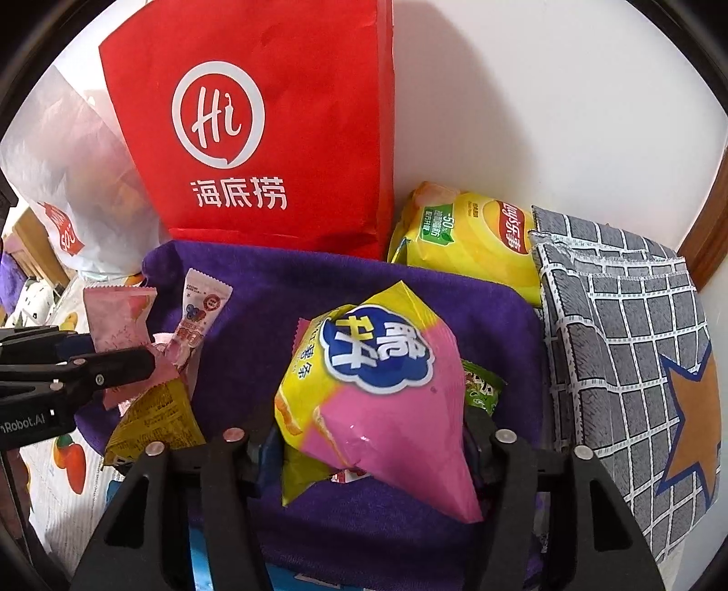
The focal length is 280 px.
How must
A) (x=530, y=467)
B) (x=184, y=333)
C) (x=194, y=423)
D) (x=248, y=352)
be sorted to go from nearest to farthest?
(x=530, y=467) < (x=194, y=423) < (x=184, y=333) < (x=248, y=352)

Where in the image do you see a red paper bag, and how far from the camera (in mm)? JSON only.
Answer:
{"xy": [264, 127], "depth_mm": 137}

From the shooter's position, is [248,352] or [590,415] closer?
[590,415]

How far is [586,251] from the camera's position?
0.194 m

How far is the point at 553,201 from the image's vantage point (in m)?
0.244

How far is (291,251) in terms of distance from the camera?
215 mm

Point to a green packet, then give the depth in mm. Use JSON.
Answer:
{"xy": [482, 387], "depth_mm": 158}

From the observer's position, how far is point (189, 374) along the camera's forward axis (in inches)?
6.72

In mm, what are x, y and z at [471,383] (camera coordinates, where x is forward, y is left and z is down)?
(156, -61, 45)

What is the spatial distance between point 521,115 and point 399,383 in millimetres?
263

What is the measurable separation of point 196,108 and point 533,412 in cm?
29.0

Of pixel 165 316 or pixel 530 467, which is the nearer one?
pixel 530 467

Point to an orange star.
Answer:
(694, 421)

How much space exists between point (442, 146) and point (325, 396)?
25.3cm

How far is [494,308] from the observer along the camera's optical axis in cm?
19.0

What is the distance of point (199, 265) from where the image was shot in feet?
0.770

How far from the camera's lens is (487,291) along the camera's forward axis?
0.194 meters

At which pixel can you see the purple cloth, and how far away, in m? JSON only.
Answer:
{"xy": [319, 282], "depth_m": 0.222}

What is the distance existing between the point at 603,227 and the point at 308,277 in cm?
28.9

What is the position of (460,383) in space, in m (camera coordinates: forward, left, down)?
(0.088, -0.030, 0.024)

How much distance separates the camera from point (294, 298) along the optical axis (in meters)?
0.224
